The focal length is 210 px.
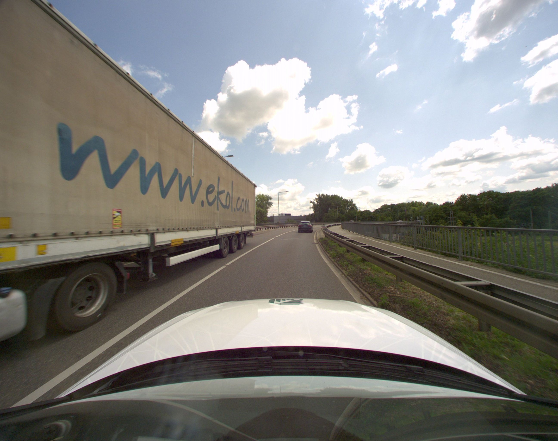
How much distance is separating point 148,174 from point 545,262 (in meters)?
8.55

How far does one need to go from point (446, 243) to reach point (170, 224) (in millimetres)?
8214

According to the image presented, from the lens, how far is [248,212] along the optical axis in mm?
12402

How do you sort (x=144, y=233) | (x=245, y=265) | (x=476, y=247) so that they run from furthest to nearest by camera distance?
(x=245, y=265) > (x=476, y=247) > (x=144, y=233)

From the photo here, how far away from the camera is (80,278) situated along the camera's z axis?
2994 millimetres

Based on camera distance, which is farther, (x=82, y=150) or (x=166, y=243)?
(x=166, y=243)

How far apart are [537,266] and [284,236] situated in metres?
17.4

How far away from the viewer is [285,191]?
166ft

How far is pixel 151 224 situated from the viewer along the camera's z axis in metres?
4.22

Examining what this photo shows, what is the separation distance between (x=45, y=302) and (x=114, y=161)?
2.15m

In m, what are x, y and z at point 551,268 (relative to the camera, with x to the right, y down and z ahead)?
(5.39, 0.98, 4.19)

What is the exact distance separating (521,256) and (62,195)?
8781 mm

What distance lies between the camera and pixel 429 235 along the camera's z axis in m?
7.63

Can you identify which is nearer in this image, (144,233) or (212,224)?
(144,233)

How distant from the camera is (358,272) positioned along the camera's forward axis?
554cm

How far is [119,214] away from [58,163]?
106 centimetres

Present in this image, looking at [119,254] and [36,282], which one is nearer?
[36,282]

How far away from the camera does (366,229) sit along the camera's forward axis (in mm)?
15169

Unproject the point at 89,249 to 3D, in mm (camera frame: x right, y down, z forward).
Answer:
(-2751, 417, 2963)

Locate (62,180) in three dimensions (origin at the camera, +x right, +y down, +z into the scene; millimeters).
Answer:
(-2794, -483, 2642)

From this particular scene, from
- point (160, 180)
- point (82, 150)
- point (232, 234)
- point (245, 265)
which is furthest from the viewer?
point (232, 234)

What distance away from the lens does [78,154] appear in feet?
9.42

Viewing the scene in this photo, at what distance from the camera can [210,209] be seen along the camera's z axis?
7.01m
